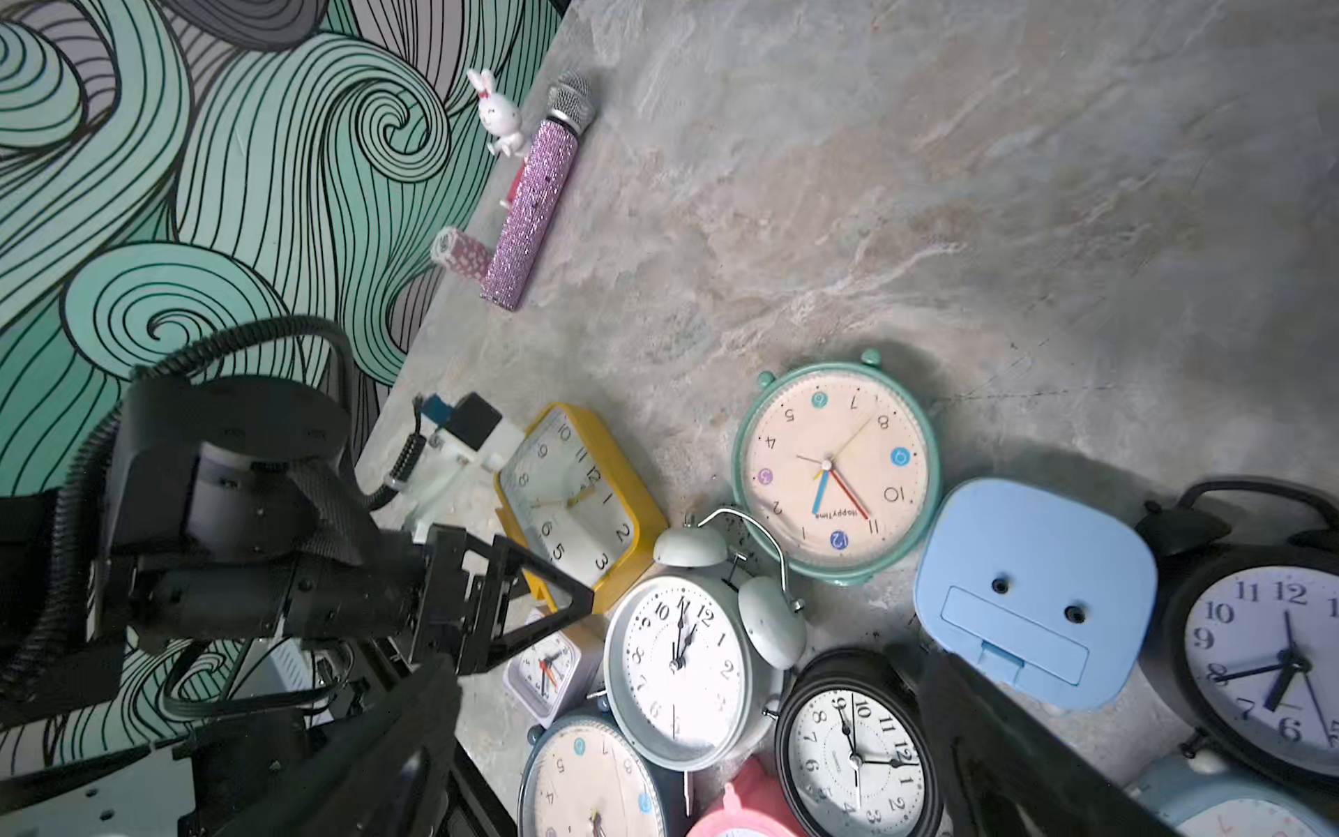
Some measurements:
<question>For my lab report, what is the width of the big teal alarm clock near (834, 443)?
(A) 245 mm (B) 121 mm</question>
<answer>B</answer>
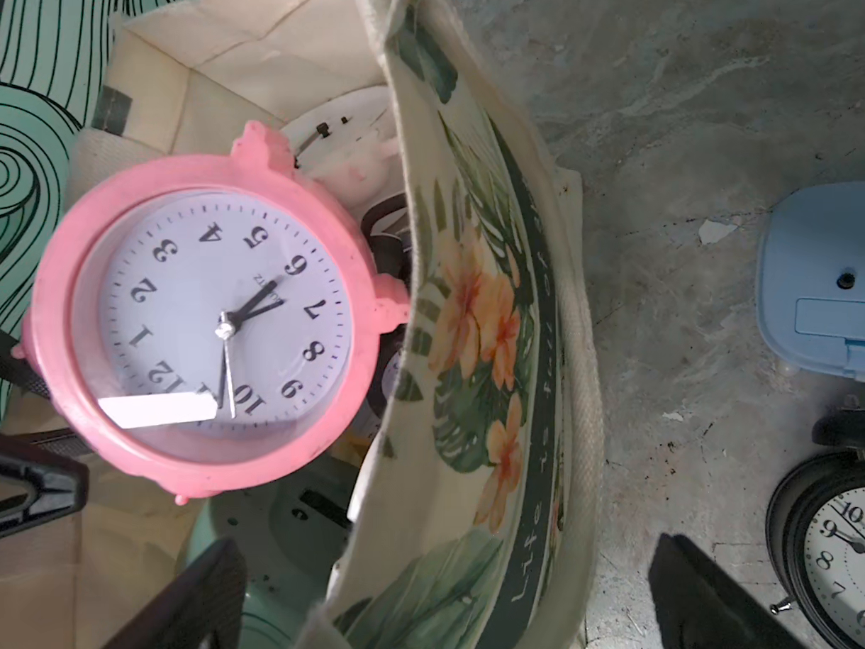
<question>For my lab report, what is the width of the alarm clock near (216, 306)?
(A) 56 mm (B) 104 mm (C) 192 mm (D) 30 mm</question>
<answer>B</answer>
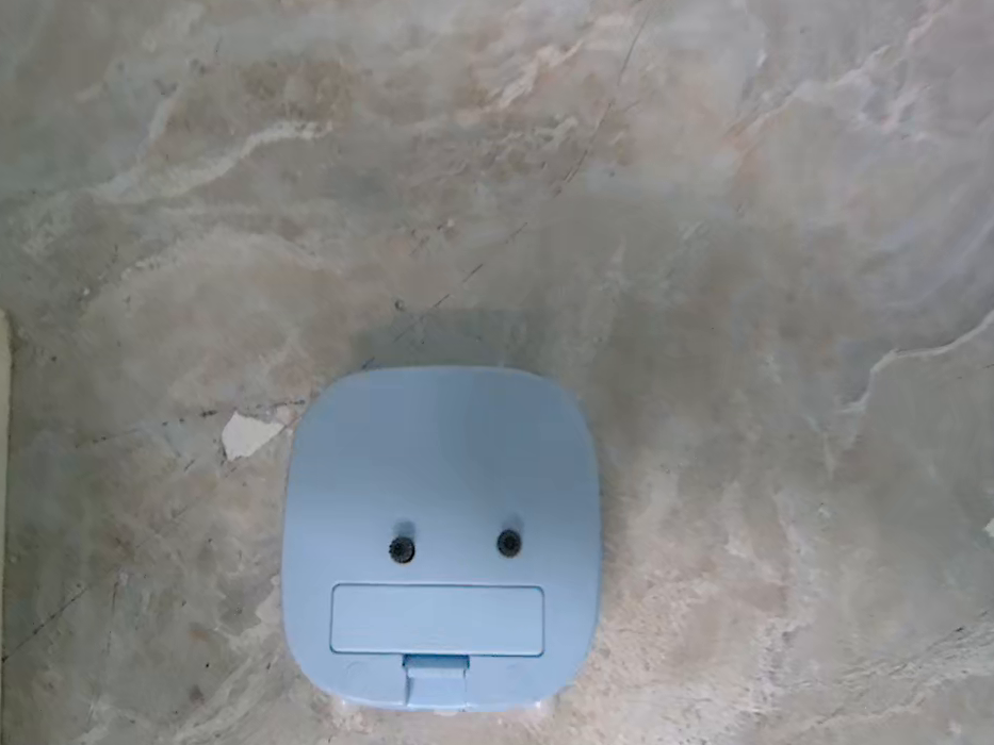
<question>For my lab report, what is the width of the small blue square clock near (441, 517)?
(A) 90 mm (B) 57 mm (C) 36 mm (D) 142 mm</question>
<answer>A</answer>
